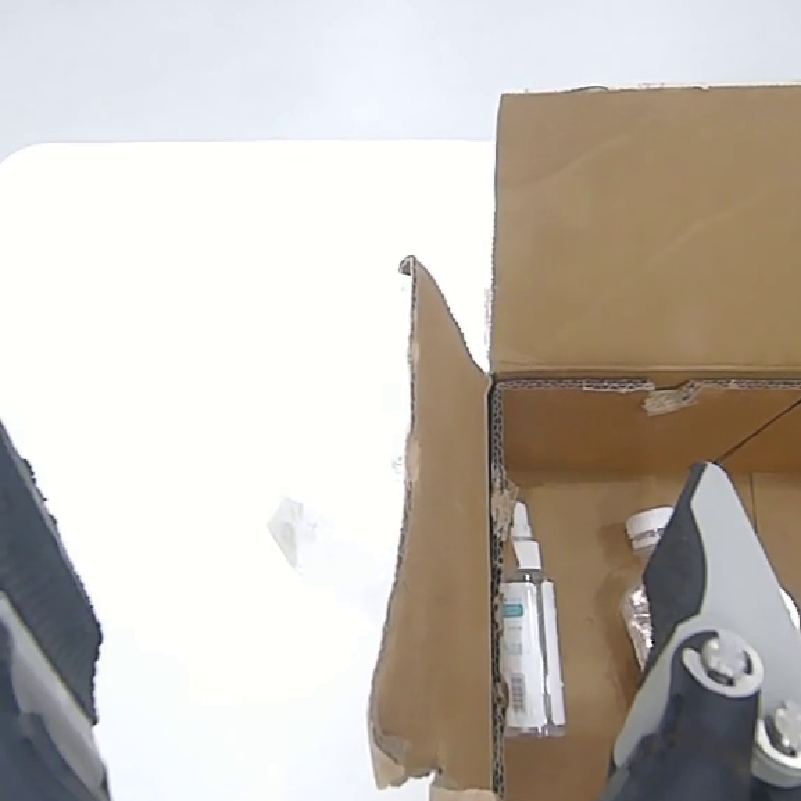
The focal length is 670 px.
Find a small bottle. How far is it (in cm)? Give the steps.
Location: (529, 605)
Endpoints: (516, 501), (537, 736)
Apparent span = sqrt((537 - 516)**2 + (736 - 501)**2) = 236 px
Physical span ~ 14.3 cm
Depth = focal length * physical span / apparent span = 670 * 14.3 / 236 = 40.6 cm
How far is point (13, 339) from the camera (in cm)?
54.4
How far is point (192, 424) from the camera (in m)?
0.504
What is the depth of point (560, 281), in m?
0.298
